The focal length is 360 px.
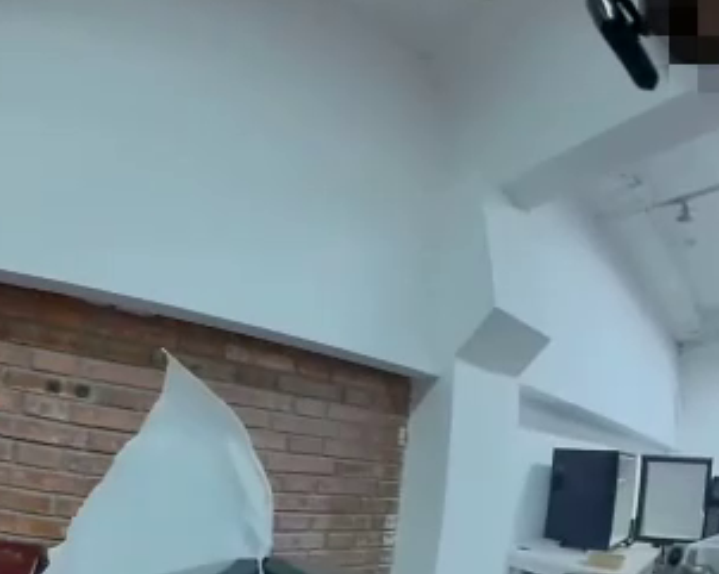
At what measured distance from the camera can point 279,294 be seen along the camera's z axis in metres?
0.95

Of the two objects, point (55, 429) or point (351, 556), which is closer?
point (55, 429)

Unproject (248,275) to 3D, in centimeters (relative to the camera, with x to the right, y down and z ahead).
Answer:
(-28.2, -3.9, 91.7)

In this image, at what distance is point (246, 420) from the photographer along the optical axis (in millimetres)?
911

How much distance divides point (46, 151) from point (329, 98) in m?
0.98

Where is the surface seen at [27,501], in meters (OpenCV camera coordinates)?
(-0.756, 0.457, 0.491)

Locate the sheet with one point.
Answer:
[182, 496]

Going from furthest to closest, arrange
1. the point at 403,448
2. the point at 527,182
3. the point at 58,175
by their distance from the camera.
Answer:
the point at 527,182 → the point at 403,448 → the point at 58,175

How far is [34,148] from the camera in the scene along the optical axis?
676mm

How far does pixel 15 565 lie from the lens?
34.5 centimetres

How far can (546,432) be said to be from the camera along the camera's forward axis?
5.982 ft

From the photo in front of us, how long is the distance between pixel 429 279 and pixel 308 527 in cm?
95.1

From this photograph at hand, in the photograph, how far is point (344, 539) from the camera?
96.5 centimetres

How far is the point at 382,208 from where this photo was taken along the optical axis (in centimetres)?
132.2

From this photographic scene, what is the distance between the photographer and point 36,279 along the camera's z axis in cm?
60.9

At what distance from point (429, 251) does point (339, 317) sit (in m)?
0.53

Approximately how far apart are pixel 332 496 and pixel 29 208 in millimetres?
1163

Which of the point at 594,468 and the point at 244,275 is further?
the point at 594,468
